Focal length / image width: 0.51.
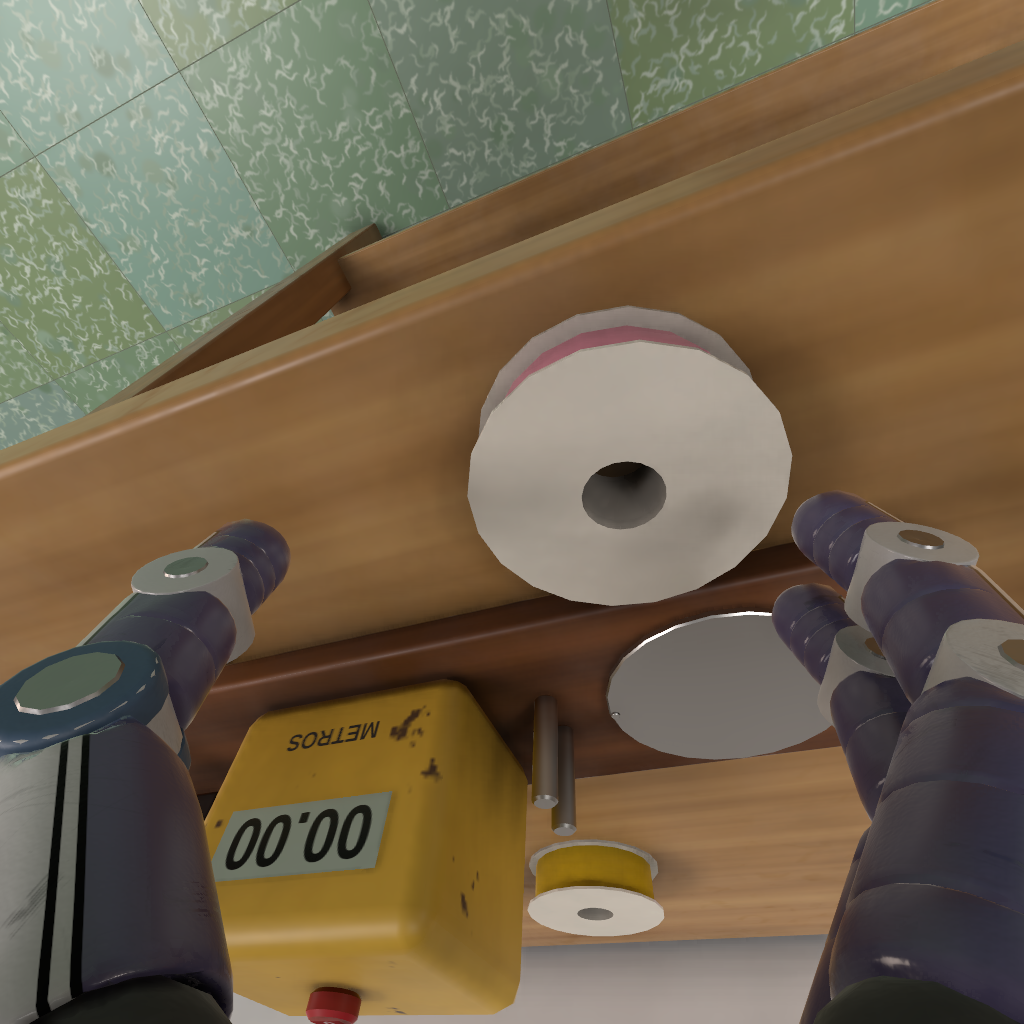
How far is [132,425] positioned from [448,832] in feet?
0.571

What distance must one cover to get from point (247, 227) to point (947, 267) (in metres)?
1.048

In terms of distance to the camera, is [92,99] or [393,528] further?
[92,99]

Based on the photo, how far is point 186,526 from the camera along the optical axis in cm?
21.1

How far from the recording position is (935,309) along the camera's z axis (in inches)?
5.76

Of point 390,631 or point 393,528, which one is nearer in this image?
point 393,528

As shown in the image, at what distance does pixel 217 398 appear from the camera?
0.577 ft

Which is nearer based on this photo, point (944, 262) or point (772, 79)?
point (944, 262)

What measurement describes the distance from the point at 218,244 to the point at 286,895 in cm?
105.6

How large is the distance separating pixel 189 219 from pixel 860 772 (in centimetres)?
115.7

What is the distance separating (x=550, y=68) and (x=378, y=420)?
2.783 feet

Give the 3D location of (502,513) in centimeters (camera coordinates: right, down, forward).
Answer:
(-0.3, 0.0, 16.2)

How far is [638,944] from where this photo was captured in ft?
1.599

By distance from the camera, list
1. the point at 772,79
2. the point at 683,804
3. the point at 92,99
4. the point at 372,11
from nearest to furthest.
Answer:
the point at 683,804
the point at 772,79
the point at 372,11
the point at 92,99

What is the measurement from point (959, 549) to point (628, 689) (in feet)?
0.496

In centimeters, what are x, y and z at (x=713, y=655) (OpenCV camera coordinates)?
(7.7, 5.5, 20.7)

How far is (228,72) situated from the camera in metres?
0.796

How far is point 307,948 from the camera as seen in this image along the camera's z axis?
0.551ft

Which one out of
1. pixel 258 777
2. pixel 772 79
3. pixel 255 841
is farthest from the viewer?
pixel 772 79

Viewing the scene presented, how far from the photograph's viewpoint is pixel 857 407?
16.5 cm

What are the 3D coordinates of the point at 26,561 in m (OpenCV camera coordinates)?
(-0.203, 0.021, 0.228)

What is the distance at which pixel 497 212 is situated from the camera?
0.690m

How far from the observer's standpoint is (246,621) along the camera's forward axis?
4.38 inches
